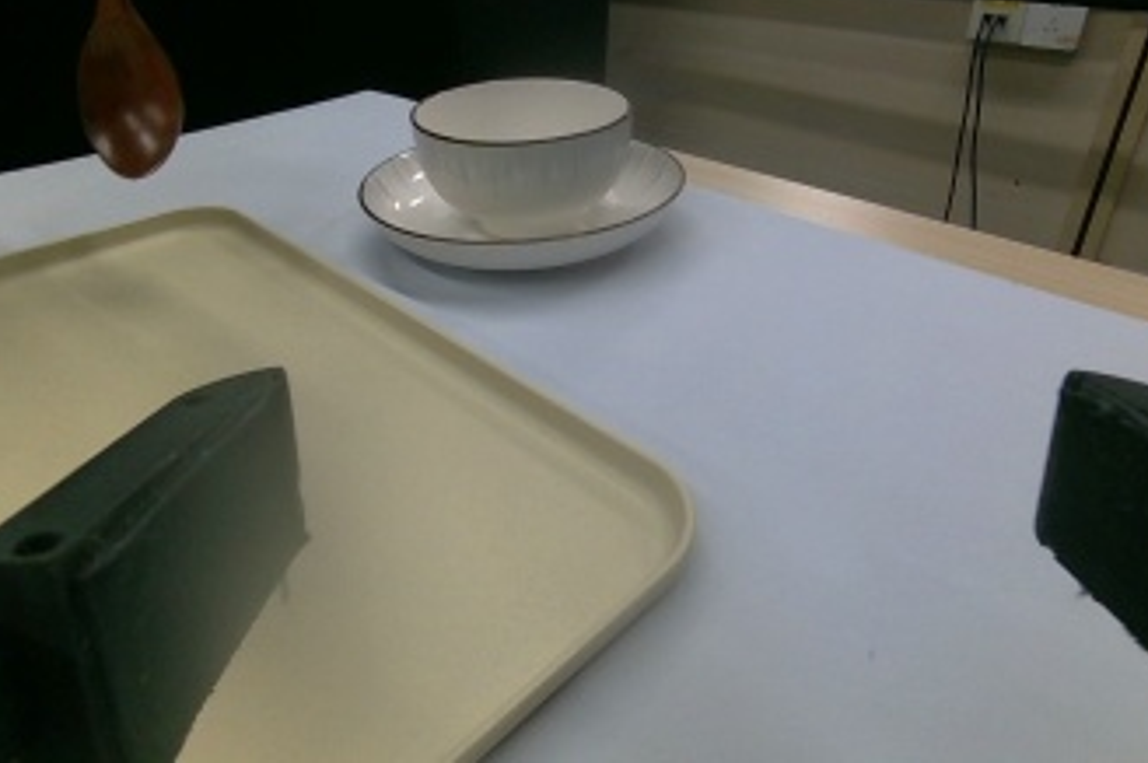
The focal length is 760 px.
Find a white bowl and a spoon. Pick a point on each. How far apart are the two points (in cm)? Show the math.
White bowl: pixel (554, 176), depth ≈ 36.4 cm
Spoon: pixel (131, 106), depth ≈ 32.1 cm
Offset across the image ≈ 17.9 cm
Depth offset = 36.4 - 32.1 = 4.3 cm
Total distance = sqrt(offset across the image^2 + depth offset^2) = sqrt(17.9^2 + 4.3^2) = 18.4 cm
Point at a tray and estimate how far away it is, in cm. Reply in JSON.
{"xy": [502, 526], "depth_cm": 24.0}
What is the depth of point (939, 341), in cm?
33.1
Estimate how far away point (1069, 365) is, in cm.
31.3
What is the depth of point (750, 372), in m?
0.31
